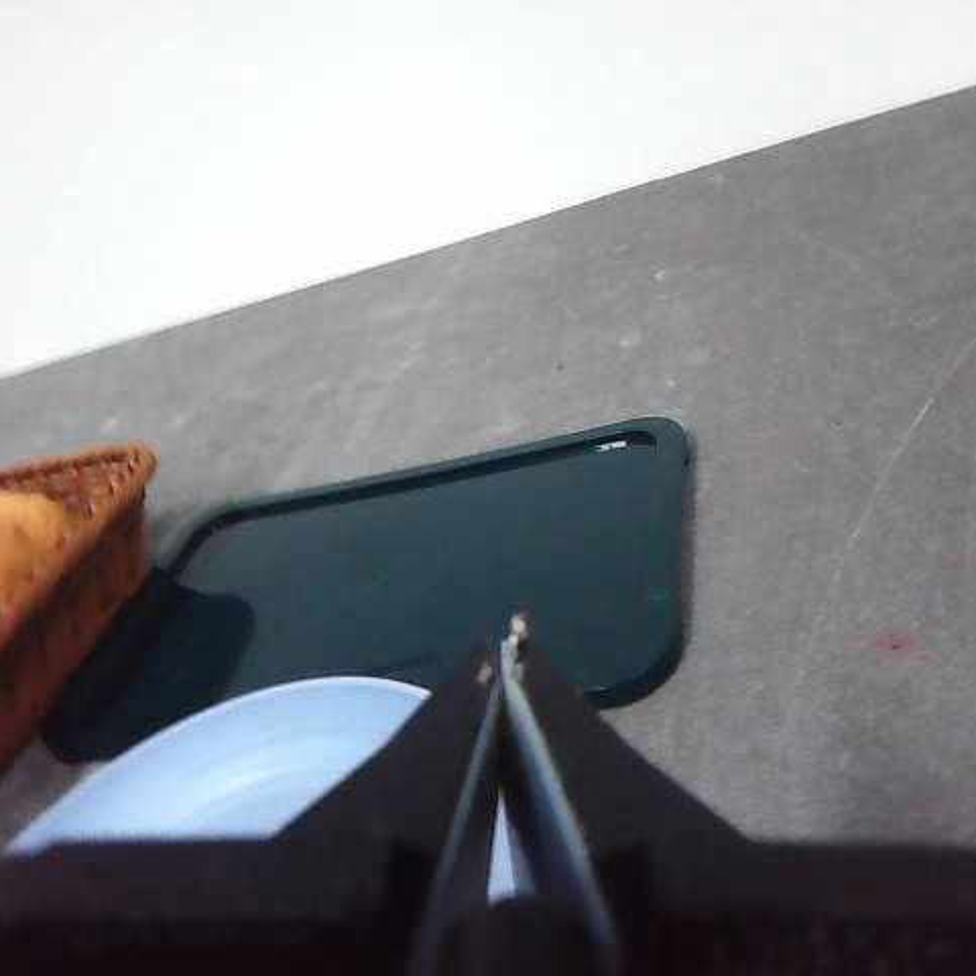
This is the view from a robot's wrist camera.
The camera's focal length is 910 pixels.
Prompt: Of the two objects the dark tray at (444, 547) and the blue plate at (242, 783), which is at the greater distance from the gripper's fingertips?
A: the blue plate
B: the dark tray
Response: B: the dark tray

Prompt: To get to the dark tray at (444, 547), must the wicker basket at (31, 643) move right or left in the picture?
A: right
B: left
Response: A: right

